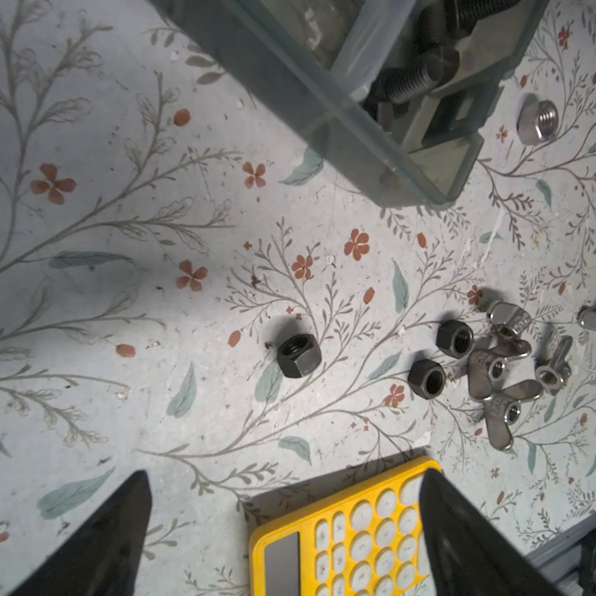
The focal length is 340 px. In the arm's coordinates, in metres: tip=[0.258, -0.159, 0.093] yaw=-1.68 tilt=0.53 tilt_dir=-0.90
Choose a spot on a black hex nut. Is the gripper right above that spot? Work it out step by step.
Black hex nut: at (299, 352)
Going straight down, the gripper lands at: (218, 389)
Gap right in the picture: about 0.035 m
Gap up in the picture: about 0.019 m
Picture right, in the arm's axes = (cos(yaw), sin(yaw)) = (cos(-1.68), sin(-1.68)) = (-0.109, -0.994)
Picture up, in the arm's axes = (-sin(yaw), cos(yaw)) = (0.994, -0.109)
Move = gap right * picture right + gap up * picture up = 0.035 * (-0.109, -0.994) + 0.019 * (0.994, -0.109) = (0.015, -0.037) m
New position = tip + move = (0.258, -0.159) + (0.015, -0.037) = (0.273, -0.196) m
Distance to move = sqrt(0.015^2 + (-0.037)^2) = 0.040 m
Lined up (within 0.02 m)? 0.040 >= 0.02, so no
